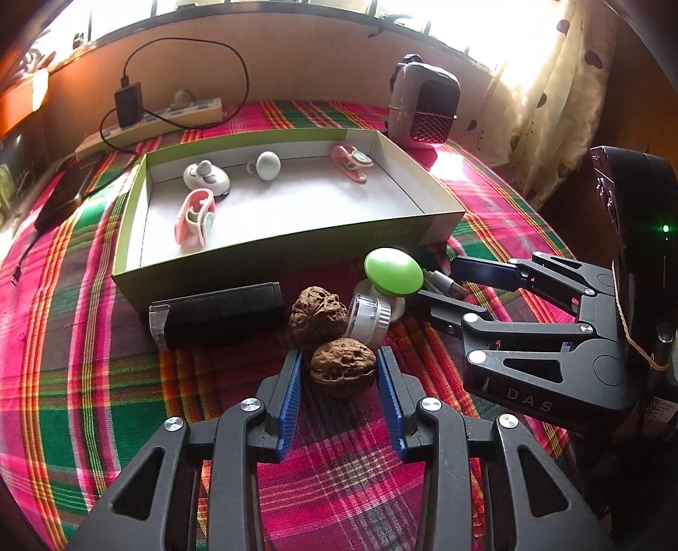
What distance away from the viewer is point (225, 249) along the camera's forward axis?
0.386 ft

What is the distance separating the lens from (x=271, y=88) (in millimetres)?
382

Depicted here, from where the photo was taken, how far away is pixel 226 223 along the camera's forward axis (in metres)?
0.174

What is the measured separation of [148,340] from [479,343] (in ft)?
0.554

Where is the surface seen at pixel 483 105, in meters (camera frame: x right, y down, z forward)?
(0.416, -0.527, 0.529)

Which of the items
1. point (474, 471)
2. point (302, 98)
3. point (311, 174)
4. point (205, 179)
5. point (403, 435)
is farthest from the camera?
point (302, 98)

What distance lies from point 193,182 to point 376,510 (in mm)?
241

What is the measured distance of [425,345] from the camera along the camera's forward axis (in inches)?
5.80

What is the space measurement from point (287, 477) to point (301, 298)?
84mm

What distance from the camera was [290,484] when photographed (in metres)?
0.091

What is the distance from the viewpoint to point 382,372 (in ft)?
0.337

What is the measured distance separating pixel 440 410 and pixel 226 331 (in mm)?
92

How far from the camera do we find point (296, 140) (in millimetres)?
226

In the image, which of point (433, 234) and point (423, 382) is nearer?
point (423, 382)

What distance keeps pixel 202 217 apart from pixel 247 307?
0.284 ft

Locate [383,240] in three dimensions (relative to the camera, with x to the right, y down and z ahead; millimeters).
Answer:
(30, -32, 170)

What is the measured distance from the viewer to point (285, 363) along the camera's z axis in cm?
10.4

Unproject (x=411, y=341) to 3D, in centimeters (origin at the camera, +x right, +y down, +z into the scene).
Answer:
(4.2, 3.1, 14.7)

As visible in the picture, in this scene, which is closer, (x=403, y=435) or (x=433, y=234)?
(x=403, y=435)

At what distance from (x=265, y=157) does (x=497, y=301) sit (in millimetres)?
224

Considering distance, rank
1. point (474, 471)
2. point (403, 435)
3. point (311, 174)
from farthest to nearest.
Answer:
point (311, 174), point (474, 471), point (403, 435)

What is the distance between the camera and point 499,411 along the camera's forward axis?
0.127 meters

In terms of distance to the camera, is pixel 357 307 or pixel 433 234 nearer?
pixel 357 307
